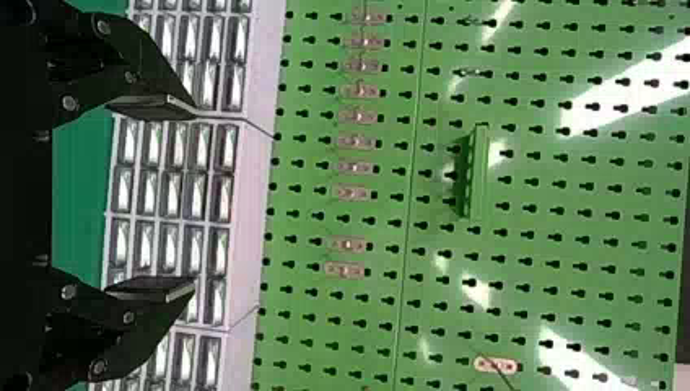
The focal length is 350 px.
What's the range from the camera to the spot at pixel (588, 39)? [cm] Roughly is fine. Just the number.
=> 65
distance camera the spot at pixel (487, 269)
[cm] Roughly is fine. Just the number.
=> 66
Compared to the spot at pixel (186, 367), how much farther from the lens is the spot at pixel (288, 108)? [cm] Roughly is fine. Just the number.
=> 16
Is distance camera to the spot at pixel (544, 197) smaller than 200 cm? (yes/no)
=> yes
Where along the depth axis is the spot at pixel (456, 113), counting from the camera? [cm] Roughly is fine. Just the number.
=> 67
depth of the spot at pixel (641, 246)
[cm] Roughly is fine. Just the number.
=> 64
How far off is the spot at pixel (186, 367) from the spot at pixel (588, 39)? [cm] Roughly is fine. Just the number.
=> 90
